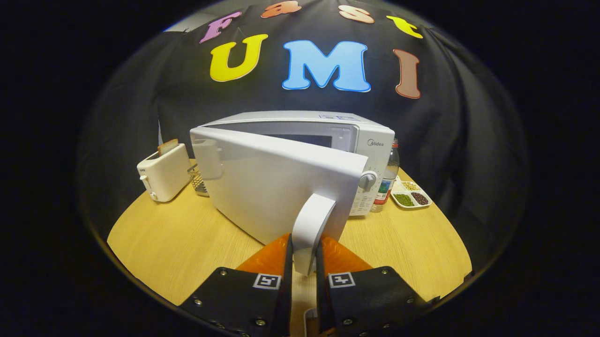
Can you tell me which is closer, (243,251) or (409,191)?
(243,251)

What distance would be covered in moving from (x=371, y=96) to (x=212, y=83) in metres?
0.74

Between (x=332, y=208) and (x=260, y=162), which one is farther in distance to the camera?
(x=260, y=162)

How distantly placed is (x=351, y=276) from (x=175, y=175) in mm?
610

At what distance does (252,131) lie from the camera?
25.2 centimetres

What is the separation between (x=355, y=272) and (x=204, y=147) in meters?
0.27

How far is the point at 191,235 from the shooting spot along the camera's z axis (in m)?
0.28

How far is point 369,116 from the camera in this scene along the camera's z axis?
540 millimetres

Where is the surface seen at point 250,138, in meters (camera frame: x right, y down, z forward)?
(-0.058, -0.044, 0.154)

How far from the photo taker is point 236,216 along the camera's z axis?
0.27 meters

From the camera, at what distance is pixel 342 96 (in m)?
0.51

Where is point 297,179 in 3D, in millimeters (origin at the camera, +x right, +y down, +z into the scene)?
(-6, 5, 133)

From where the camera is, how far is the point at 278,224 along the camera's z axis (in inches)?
7.42

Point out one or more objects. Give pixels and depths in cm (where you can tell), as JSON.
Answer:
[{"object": "bottle", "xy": [390, 175], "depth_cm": 31.7}, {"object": "microwave", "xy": [328, 135], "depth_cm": 24.7}, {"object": "toaster", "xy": [163, 172]}, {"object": "tabletop", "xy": [178, 243]}, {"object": "wire basket", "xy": [198, 180]}, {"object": "door handle", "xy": [311, 229], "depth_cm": 11.3}]

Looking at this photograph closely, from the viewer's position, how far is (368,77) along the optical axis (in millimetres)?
453

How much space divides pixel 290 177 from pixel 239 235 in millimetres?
258

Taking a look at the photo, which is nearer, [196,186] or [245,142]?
[245,142]

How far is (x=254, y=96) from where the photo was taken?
555mm
